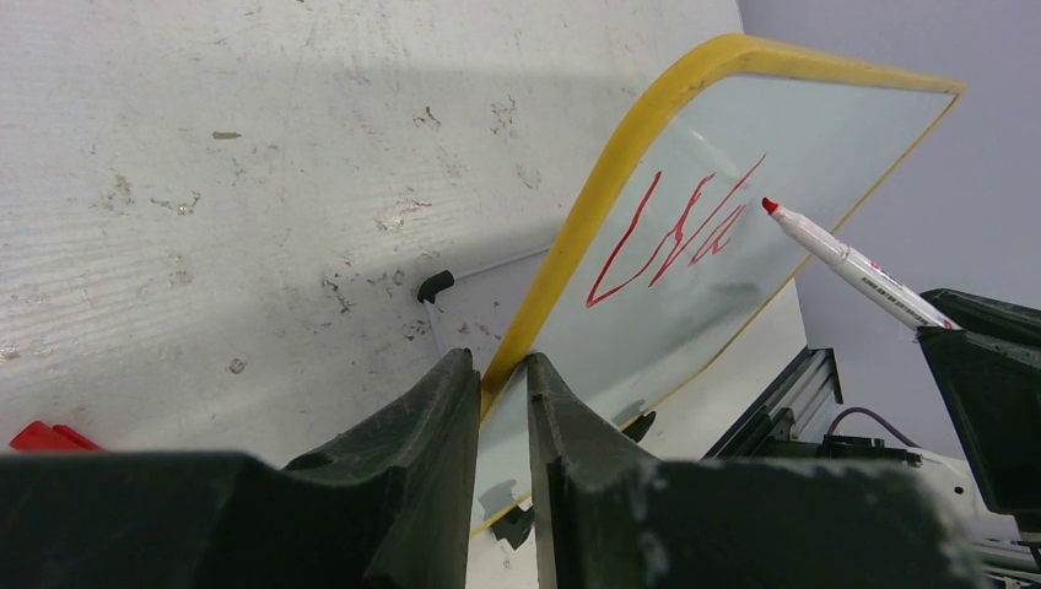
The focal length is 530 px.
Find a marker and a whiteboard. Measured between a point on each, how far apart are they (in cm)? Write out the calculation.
Marker: at (894, 297), depth ≈ 18.6 cm
Whiteboard: at (789, 125), depth ≈ 16.1 cm
Gap in the image plane ≈ 7.2 cm
Depth gap = 18.6 - 16.1 = 2.5 cm
Total distance = √(gap in the image plane² + depth gap²) = √(7.2² + 2.5²) = 7.6 cm
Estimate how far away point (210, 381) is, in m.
0.238
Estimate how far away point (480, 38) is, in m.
0.376
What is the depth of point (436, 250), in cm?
33.2
